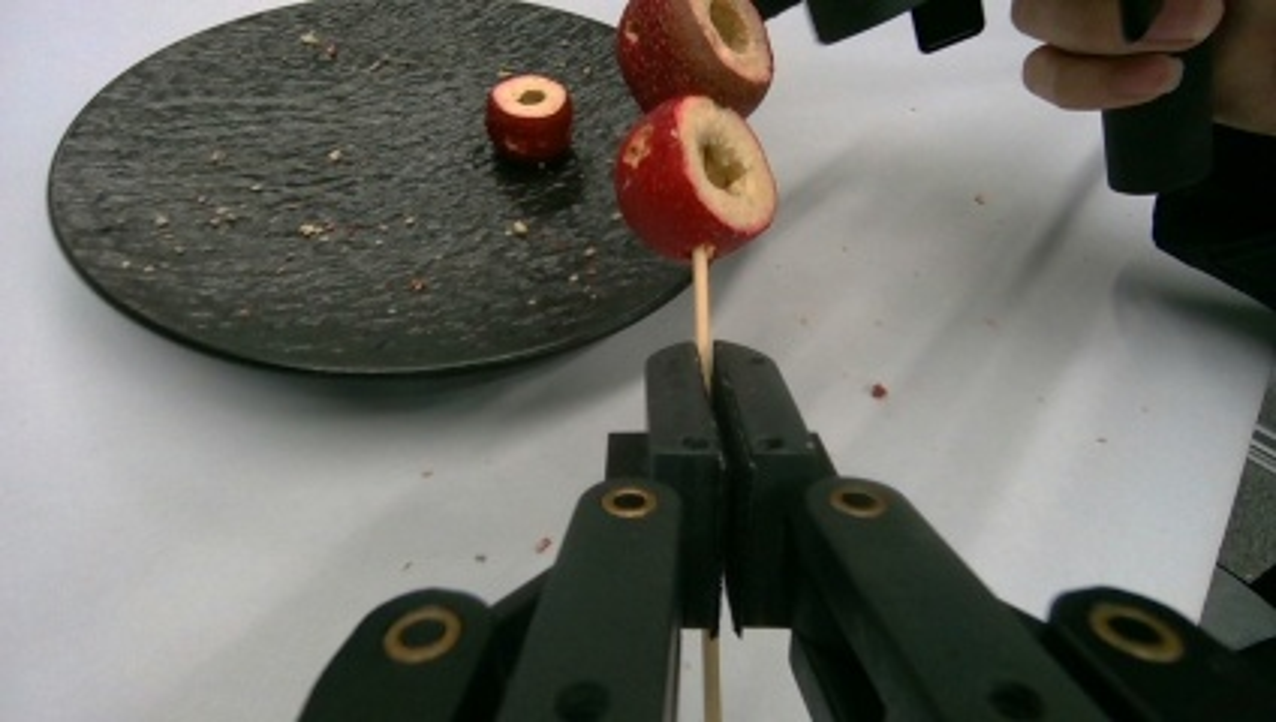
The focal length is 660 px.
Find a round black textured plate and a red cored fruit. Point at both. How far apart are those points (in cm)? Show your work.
Round black textured plate: at (293, 215), depth ≈ 19.7 cm
Red cored fruit: at (696, 194), depth ≈ 9.2 cm
Gap in the image plane ≈ 11.5 cm
Depth gap = 19.7 − 9.2 = 10.5 cm
Distance = √(gap in the image plane² + depth gap²) = √(11.5² + 10.5²) = 15.6 cm
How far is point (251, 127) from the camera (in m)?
0.218
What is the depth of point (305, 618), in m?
0.136
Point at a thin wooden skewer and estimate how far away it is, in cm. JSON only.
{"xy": [702, 254], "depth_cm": 10.0}
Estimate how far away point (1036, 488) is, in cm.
17.5
